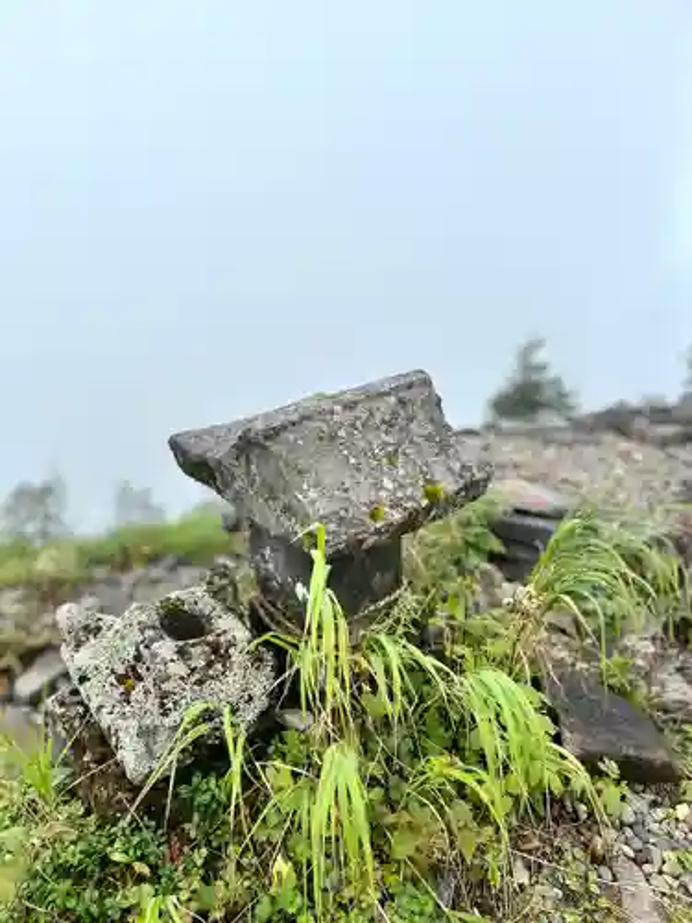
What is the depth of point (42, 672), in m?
2.604
